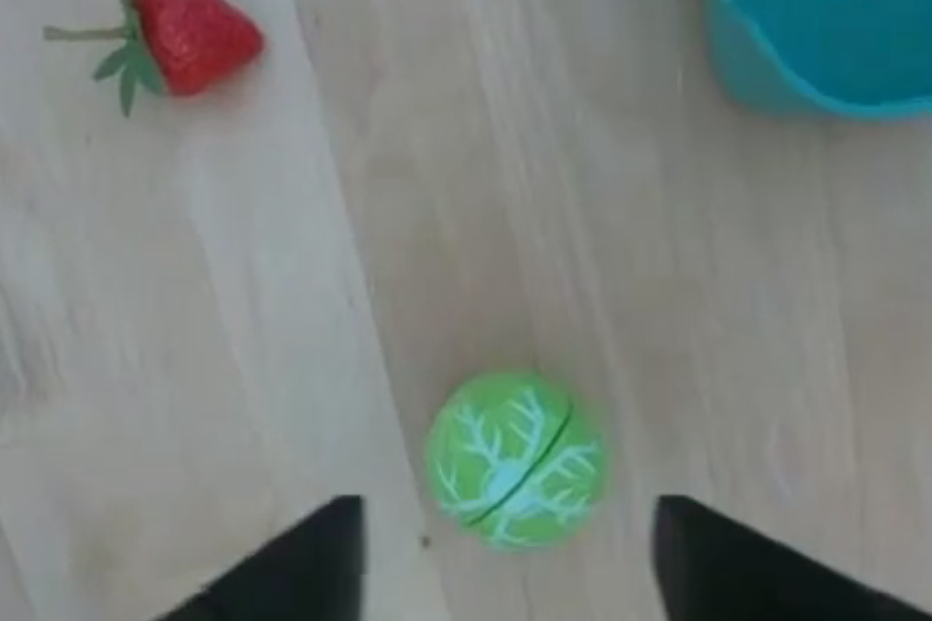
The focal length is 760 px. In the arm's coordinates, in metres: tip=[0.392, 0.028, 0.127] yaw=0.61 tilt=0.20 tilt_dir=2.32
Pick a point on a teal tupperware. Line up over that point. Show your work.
Teal tupperware: at (874, 47)
Where the gripper would land: (497, 424)
Offset right in the picture ≈ 0.107 m
Offset up in the picture ≈ 0.104 m
Picture right, in the arm's axes = (cos(yaw), sin(yaw)) = (cos(0.61), sin(0.61)) = (0.820, 0.573)
Picture up, in the arm's axes = (-sin(yaw), cos(yaw)) = (-0.573, 0.820)
Move = offset right · picture right + offset up · picture up = 0.107 · (0.820, 0.573) + 0.104 · (-0.573, 0.820) = (0.028, 0.147) m
Target = tip + move = (0.392, 0.028) + (0.028, 0.147) = (0.420, 0.175) m
Length of the move = √(0.028² + 0.147²) = 0.150 m
Already lined up (within 0.02 m)? 0.150 ≥ 0.02, so no
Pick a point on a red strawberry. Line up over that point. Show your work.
Red strawberry: at (190, 36)
Where the gripper would land: (497, 424)
Offset right in the picture ≈ -0.080 m
Offset up in the picture ≈ 0.101 m
Picture right, in the arm's axes = (cos(yaw), sin(yaw)) = (cos(0.61), sin(0.61)) = (0.820, 0.573)
Picture up, in the arm's axes = (-sin(yaw), cos(yaw)) = (-0.573, 0.820)
Move = offset right · picture right + offset up · picture up = -0.080 · (0.820, 0.573) + 0.101 · (-0.573, 0.820) = (-0.123, 0.037) m
Target = tip + move = (0.392, 0.028) + (-0.123, 0.037) = (0.269, 0.065) m
Length of the move = √((-0.123)² + 0.037²) = 0.128 m
Already lined up (within 0.02 m)? 0.128 ≥ 0.02, so no
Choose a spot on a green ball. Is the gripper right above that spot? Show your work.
Green ball: at (517, 454)
Where the gripper would land: (497, 424)
Offset right in the picture ≈ 0.004 m
Offset up in the picture ≈ -0.008 m
Picture right, in the arm's axes = (cos(yaw), sin(yaw)) = (cos(0.61), sin(0.61)) = (0.820, 0.573)
Picture up, in the arm's axes = (-sin(yaw), cos(yaw)) = (-0.573, 0.820)
Move = offset right · picture right + offset up · picture up = 0.004 · (0.820, 0.573) + (-0.008) · (-0.573, 0.820) = (0.008, -0.004) m
Target = tip + move = (0.392, 0.028) + (0.008, -0.004) = (0.400, 0.024) m
Length of the move = √(0.008² + (-0.004)²) = 0.009 m
Lined up (within 0.02 m)? 0.009 < 0.02, so yes
